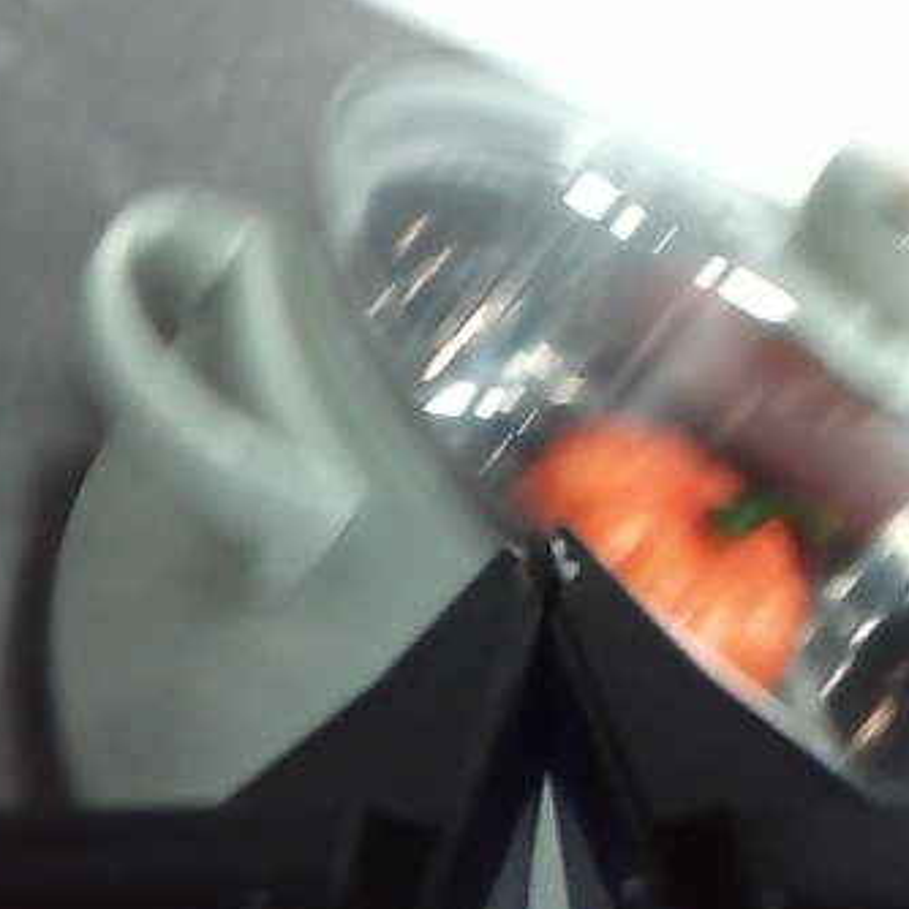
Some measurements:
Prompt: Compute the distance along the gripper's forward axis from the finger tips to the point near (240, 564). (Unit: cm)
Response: 7.6 cm.

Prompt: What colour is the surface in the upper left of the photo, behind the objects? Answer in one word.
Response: Grey

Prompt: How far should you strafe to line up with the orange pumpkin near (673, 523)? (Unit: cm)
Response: 3.1 cm right.

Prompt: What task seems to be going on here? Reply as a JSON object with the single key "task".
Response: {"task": "moving a gripper near a round item with a green stem and a shiny container, perhaps to pick the item up or put it down"}

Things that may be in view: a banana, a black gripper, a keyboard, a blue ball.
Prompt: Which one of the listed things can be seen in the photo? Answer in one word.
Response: Gripper

